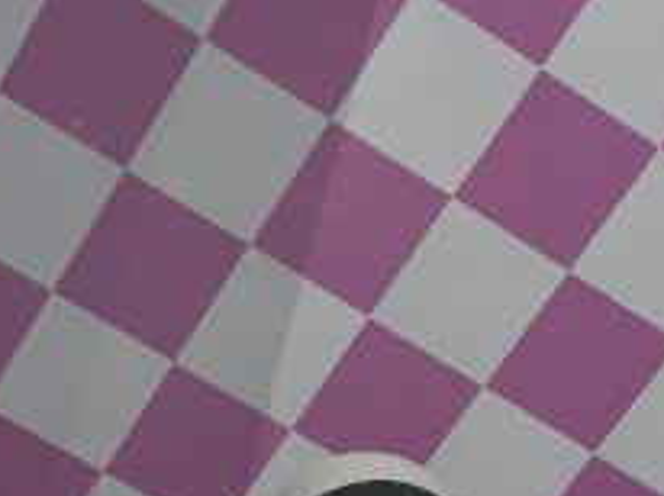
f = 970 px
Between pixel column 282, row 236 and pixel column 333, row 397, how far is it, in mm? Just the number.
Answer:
39
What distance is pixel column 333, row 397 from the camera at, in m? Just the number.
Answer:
0.22
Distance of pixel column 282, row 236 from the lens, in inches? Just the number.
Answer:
8
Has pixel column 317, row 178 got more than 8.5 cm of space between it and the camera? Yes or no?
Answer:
yes
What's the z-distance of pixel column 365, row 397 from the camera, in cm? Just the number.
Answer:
22
